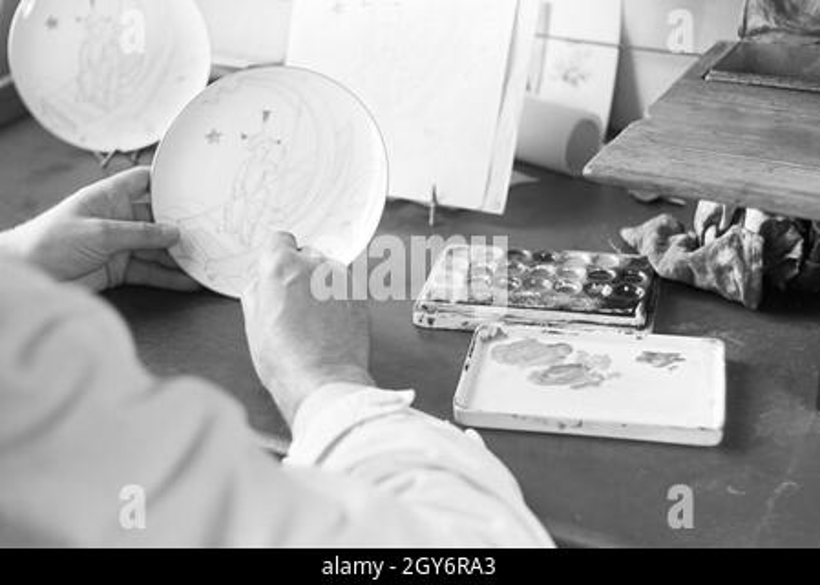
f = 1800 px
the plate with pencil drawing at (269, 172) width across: 0.21 m
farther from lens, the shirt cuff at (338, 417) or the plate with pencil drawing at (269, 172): the plate with pencil drawing
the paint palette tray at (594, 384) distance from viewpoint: 1.37 m
